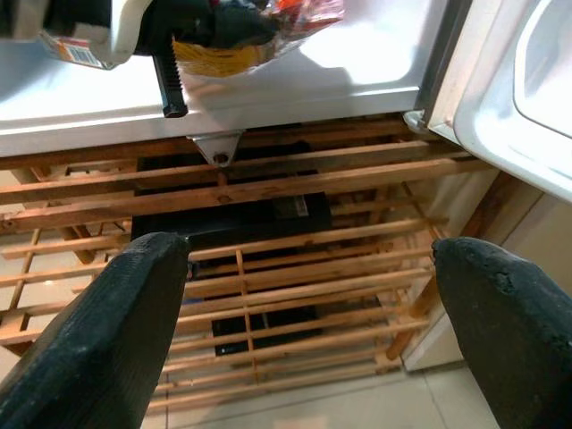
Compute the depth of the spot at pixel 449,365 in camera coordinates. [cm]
84.5 centimeters
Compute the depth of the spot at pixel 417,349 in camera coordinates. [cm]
74.2 centimeters
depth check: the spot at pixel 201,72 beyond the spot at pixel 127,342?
Yes
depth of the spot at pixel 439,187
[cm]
42.1 centimeters
